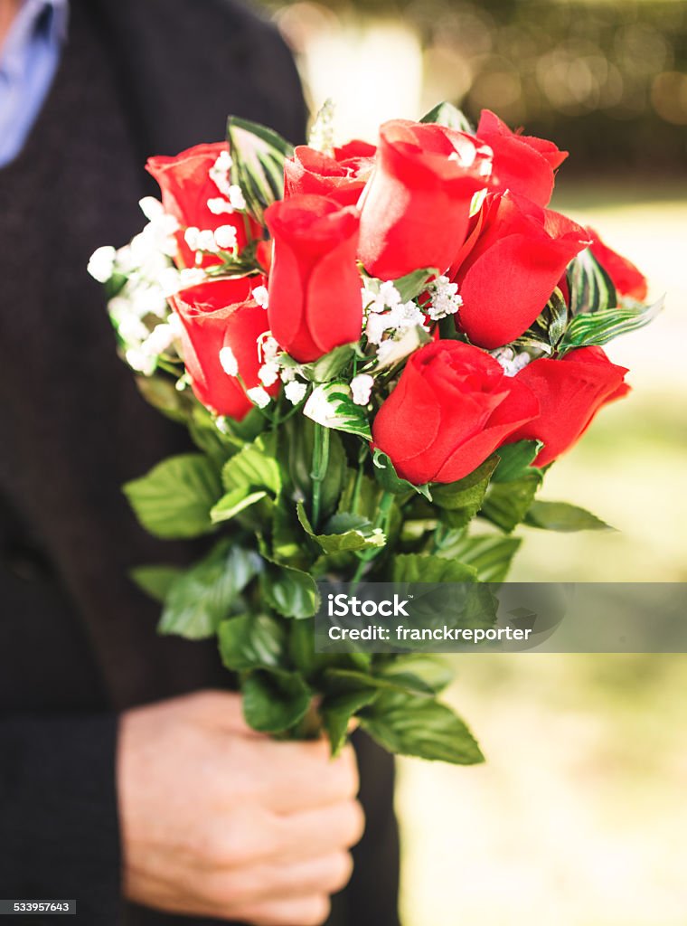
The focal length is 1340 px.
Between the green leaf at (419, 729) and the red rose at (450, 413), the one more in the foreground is the red rose.
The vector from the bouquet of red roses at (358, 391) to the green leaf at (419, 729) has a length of 24 centimetres.
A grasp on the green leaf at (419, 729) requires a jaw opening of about 3 centimetres.
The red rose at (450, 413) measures 6 centimetres across.
